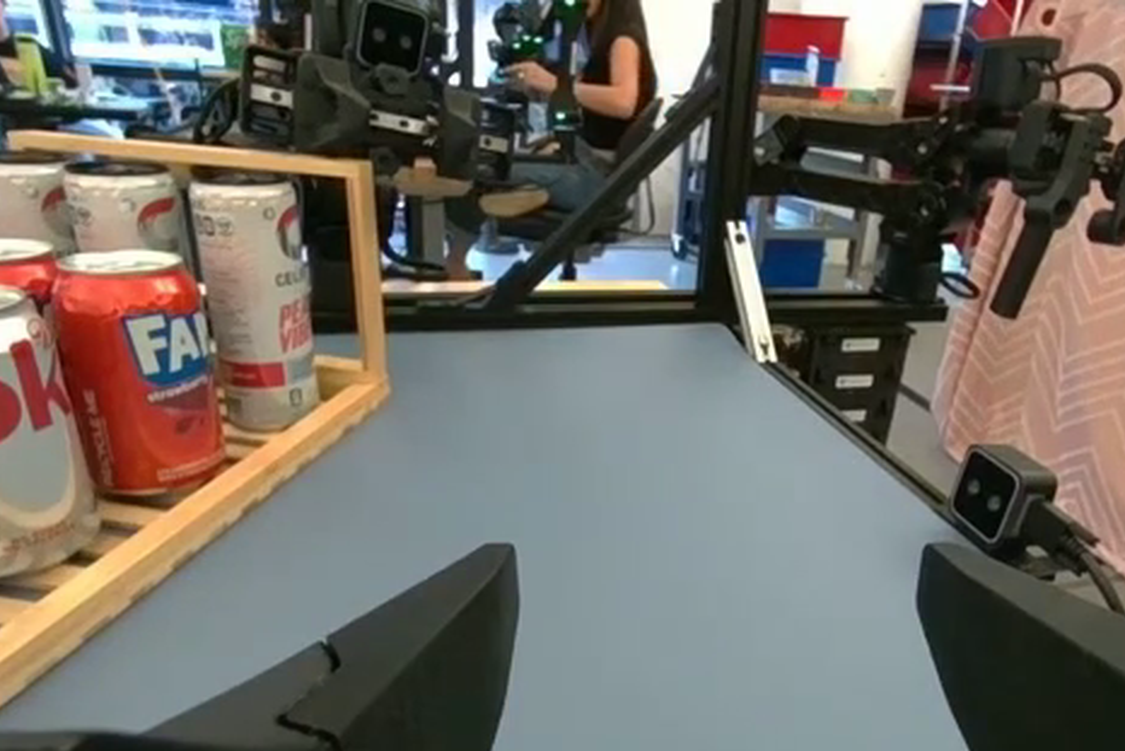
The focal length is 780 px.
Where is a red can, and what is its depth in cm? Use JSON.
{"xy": [133, 329], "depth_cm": 37.0}
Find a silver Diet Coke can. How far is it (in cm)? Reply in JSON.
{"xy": [15, 191], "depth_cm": 43.6}
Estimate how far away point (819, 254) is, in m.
3.983
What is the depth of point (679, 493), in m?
0.470
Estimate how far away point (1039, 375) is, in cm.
246.5
